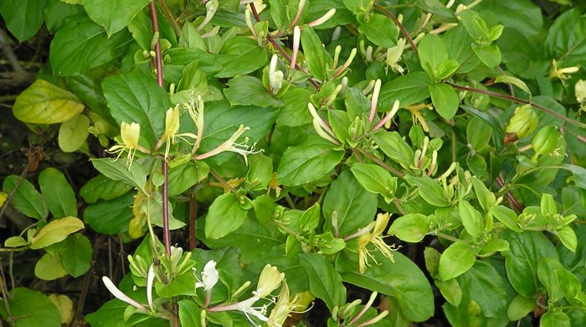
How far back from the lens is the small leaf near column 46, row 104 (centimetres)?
74.2
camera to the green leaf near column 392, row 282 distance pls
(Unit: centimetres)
67.8
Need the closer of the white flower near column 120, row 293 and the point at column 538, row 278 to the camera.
white flower near column 120, row 293
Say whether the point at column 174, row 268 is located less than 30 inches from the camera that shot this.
yes
